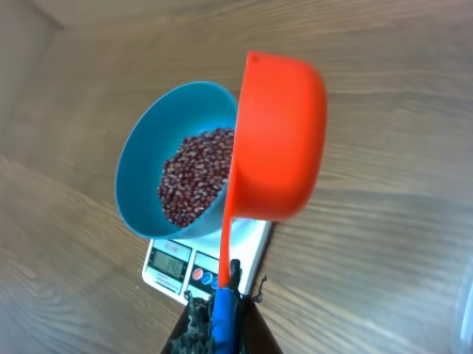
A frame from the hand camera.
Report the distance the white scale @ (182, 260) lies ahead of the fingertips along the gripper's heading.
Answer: 262 millimetres
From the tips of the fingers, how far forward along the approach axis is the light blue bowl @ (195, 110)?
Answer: 327 millimetres
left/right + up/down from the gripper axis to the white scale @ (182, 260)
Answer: left: 60 millimetres; down: 172 millimetres
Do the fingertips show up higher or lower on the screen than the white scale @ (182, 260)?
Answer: lower
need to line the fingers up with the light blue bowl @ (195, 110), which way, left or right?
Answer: left
